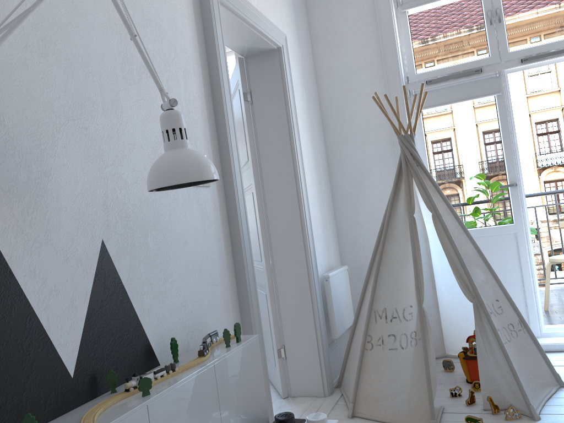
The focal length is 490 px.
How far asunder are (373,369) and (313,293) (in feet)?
1.81

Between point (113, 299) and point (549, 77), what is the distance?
26.1 meters

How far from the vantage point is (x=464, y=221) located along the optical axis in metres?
3.42

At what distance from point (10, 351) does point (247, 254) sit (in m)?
1.12

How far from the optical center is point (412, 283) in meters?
2.56

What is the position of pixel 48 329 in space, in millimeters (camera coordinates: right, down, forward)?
(-560, 272, 1171)

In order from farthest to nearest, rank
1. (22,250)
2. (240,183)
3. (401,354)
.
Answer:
(401,354) > (240,183) > (22,250)

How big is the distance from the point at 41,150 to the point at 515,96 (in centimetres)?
2557

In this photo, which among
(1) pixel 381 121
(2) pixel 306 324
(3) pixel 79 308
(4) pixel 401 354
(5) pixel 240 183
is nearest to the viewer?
(3) pixel 79 308

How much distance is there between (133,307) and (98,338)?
0.16m

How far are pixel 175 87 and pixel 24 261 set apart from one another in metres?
0.94

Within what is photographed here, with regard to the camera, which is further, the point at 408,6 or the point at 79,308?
the point at 408,6

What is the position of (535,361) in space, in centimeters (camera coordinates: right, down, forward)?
(131, 75, 253)

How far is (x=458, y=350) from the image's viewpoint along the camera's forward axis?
10.5 feet

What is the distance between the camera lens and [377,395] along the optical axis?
2.47 meters

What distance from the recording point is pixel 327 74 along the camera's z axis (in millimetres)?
3615

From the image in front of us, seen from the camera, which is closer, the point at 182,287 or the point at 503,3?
the point at 182,287

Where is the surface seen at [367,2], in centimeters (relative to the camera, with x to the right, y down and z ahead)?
(61, -153, 350)

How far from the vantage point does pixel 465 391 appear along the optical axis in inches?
103

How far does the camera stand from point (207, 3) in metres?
2.09

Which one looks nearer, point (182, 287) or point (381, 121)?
point (182, 287)

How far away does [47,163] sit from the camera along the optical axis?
1.23m

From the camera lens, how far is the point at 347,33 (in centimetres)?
355
